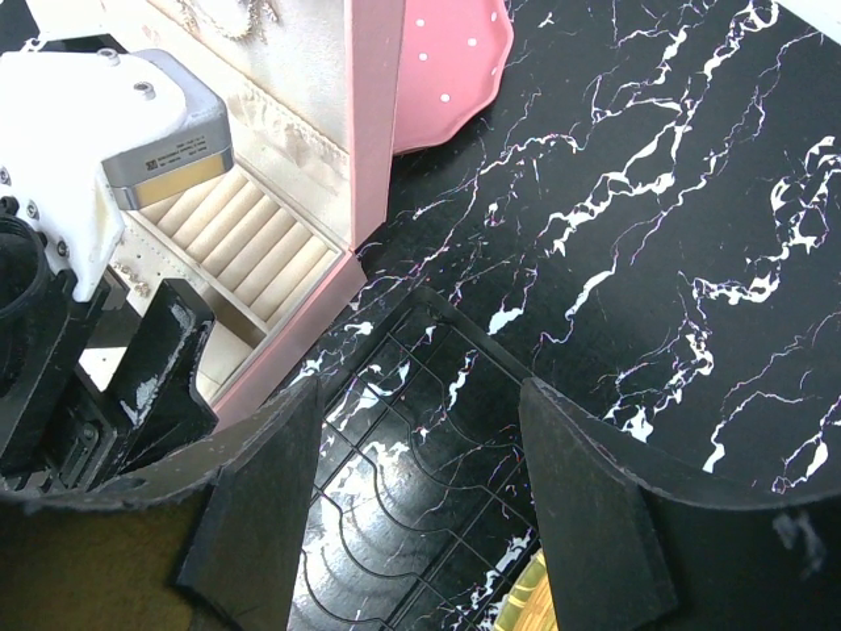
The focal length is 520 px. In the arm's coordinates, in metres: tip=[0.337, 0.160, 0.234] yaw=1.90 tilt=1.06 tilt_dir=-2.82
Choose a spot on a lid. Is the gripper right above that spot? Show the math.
Lid: pixel (302, 71)
Where the gripper would land: (422, 406)
Offset right in the picture ≈ -0.048 m
Offset up in the picture ≈ 0.134 m
Picture right, in the arm's axes = (cos(yaw), sin(yaw)) = (cos(1.90), sin(1.90)) = (-0.323, 0.946)
Picture up, in the arm's axes = (-sin(yaw), cos(yaw)) = (-0.946, -0.323)
Move = offset right * picture right + offset up * picture up = -0.048 * (-0.323, 0.946) + 0.134 * (-0.946, -0.323) = (-0.111, -0.089) m
Target = tip + move = (0.337, 0.160) + (-0.111, -0.089) = (0.226, 0.071) m
Length of the move = sqrt((-0.111)^2 + (-0.089)^2) = 0.142 m
Lined up (within 0.02 m)? 0.142 >= 0.02, so no
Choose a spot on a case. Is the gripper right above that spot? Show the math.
Case: pixel (264, 237)
Where the gripper would land: (422, 406)
Offset right in the picture ≈ -0.096 m
Offset up in the picture ≈ 0.100 m
Picture right, in the arm's axes = (cos(yaw), sin(yaw)) = (cos(1.90), sin(1.90)) = (-0.323, 0.946)
Picture up, in the arm's axes = (-sin(yaw), cos(yaw)) = (-0.946, -0.323)
Move = offset right * picture right + offset up * picture up = -0.096 * (-0.323, 0.946) + 0.100 * (-0.946, -0.323) = (-0.064, -0.123) m
Target = tip + move = (0.337, 0.160) + (-0.064, -0.123) = (0.273, 0.037) m
Length of the move = sqrt((-0.064)^2 + (-0.123)^2) = 0.139 m
Lined up (within 0.02 m)? 0.139 >= 0.02, so no
